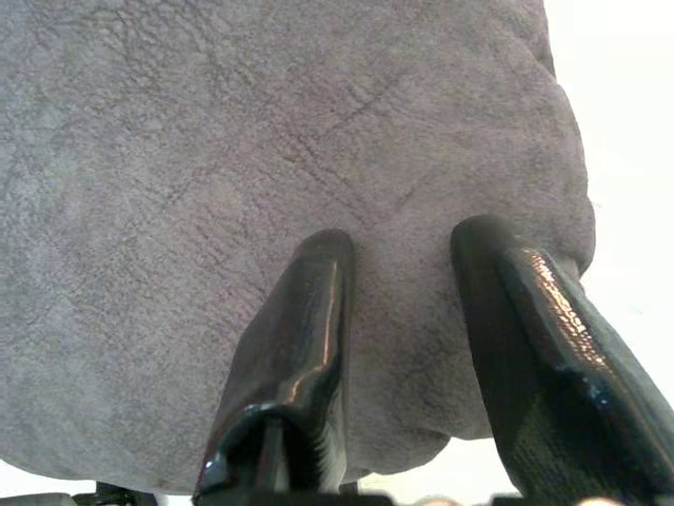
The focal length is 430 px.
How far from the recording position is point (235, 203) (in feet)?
0.360

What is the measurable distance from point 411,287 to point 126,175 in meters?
0.078

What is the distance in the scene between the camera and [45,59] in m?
0.104

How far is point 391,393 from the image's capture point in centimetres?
10.4

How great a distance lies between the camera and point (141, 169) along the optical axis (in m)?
0.109

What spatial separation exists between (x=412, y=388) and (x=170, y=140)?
3.44 inches

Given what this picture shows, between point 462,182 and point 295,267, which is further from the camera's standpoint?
point 462,182

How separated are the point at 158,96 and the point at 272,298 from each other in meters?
0.067

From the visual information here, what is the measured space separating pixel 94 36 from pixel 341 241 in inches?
3.11

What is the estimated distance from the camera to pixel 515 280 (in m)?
0.067

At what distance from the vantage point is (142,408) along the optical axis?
11.0 cm

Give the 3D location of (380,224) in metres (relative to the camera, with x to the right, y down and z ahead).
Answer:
(0.011, -0.006, 0.109)

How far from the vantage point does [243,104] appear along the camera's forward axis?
0.352ft

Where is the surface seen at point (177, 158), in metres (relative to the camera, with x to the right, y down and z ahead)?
(-0.041, -0.022, 0.109)

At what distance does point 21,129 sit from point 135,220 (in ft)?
0.114

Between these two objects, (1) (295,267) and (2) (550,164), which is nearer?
(1) (295,267)

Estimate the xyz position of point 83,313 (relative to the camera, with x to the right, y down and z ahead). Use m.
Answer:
(-0.068, 0.018, 0.112)

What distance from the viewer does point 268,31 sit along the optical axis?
0.342 ft

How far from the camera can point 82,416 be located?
11.5 centimetres

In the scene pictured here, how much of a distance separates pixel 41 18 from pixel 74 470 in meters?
0.122
